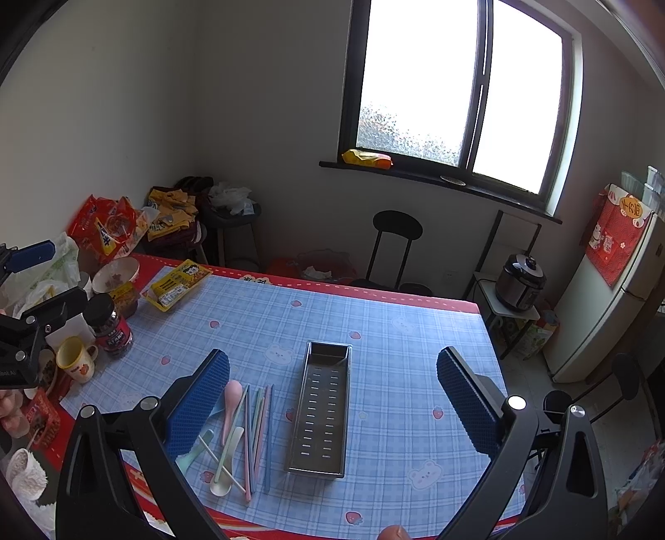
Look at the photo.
Find the distance between pixel (231, 411) and the camera.
41.1 cm.

Give me the range from the camera to pixel (306, 413).
44.1 cm.

Can you tell how far pixel (226, 331) is from the camera?
58.2 cm.

